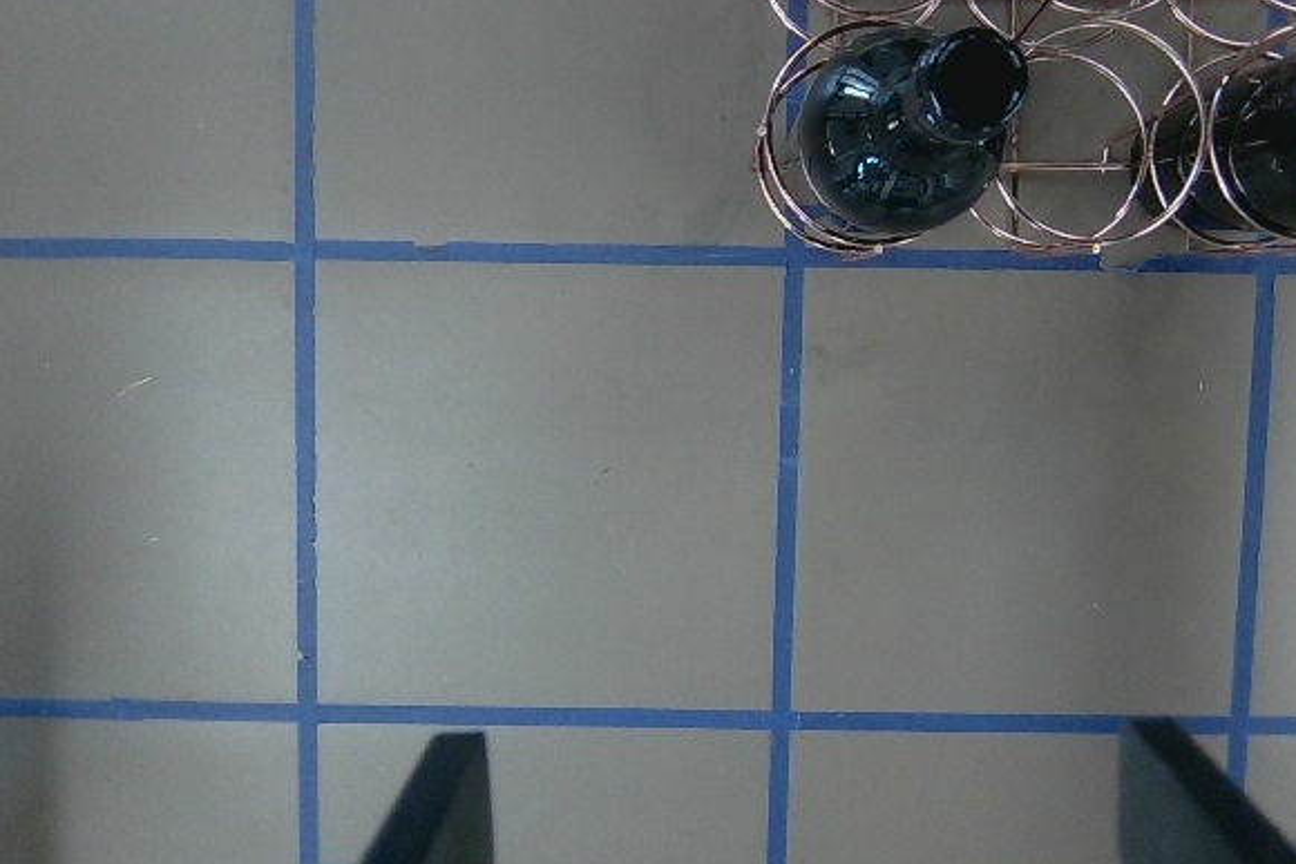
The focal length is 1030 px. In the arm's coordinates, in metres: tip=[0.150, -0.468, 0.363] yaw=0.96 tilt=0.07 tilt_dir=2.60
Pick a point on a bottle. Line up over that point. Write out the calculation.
Bottle: at (906, 112)
Going straight down, the gripper lands at: (750, 469)
Gap right in the picture ≈ 0.041 m
Gap up in the picture ≈ 0.128 m
Picture right, in the arm's axes = (cos(yaw), sin(yaw)) = (cos(0.96), sin(0.96)) = (0.574, 0.819)
Picture up, in the arm's axes = (-sin(yaw), cos(yaw)) = (-0.819, 0.574)
Move = gap right · picture right + gap up · picture up = 0.041 · (0.574, 0.819) + 0.128 · (-0.819, 0.574) = (-0.081, 0.107) m
New position = tip + move = (0.150, -0.468) + (-0.081, 0.107) = (0.069, -0.361) m
Length of the move = √((-0.081)² + 0.107²) = 0.134 m
Lined up before the move (within 0.02 m)? 0.134 ≥ 0.02, so no
